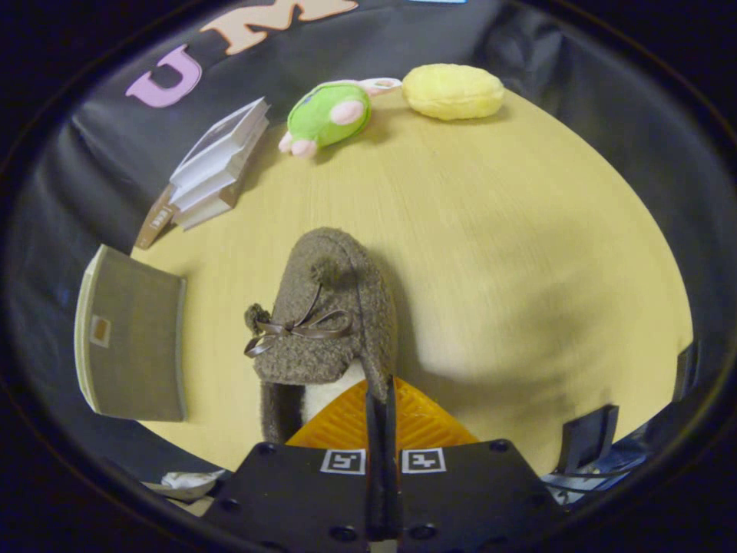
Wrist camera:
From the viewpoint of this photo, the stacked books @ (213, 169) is 13 inches away.
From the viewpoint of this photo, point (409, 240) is 10 inches away.
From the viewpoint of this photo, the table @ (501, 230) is 9 inches away.
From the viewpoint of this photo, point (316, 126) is 12 inches away.
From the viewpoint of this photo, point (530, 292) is 8 inches away.
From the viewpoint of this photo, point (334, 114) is 11 inches away.
